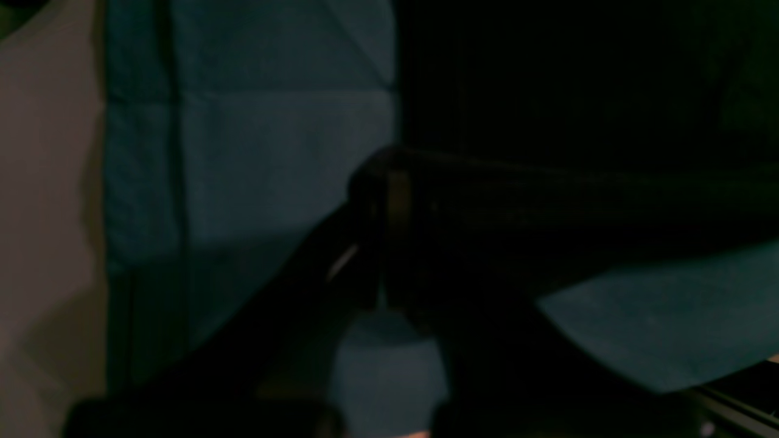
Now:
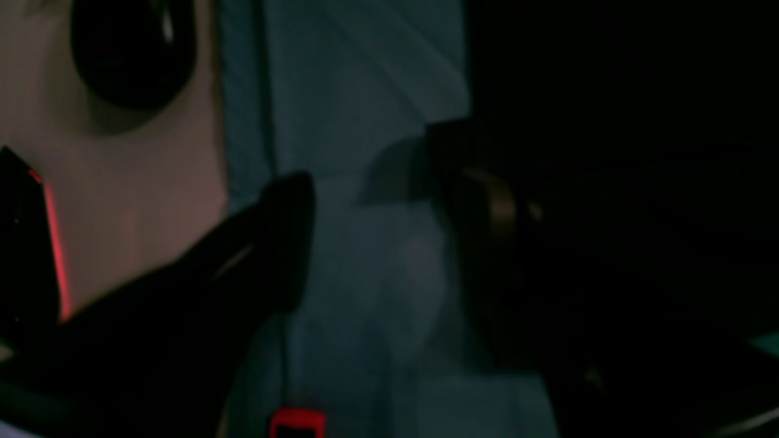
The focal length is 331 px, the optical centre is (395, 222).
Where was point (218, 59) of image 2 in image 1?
out of view
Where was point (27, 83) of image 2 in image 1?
out of view
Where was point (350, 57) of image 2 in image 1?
out of view
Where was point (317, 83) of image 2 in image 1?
out of view
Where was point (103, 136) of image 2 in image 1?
out of view
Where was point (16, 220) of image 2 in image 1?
out of view
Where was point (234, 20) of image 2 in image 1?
out of view
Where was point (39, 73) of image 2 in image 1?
out of view
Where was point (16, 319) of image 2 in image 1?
out of view
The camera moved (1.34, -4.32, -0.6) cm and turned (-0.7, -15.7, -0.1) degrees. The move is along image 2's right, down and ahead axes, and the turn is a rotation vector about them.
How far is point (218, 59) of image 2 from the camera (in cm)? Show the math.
Match in image 1: out of view, so can't triangulate
Depth ~ 18.6 cm
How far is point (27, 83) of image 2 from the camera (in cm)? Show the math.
Match in image 1: out of view, so can't triangulate
Depth ~ 20.1 cm
